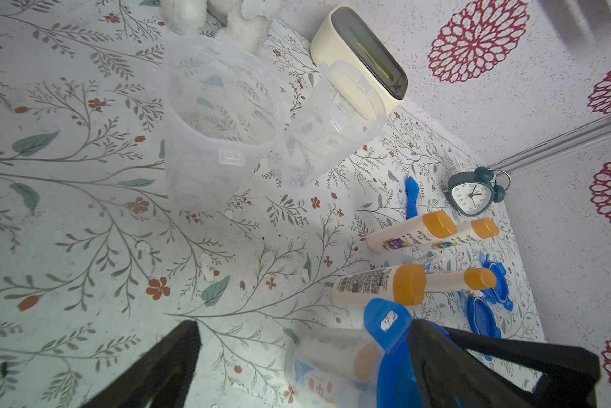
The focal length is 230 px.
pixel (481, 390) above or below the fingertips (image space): Below.
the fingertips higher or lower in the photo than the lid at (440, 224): Lower.
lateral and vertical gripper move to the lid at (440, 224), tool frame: Right by 160 millimetres, down by 61 millimetres.
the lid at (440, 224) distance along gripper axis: 175 millimetres.
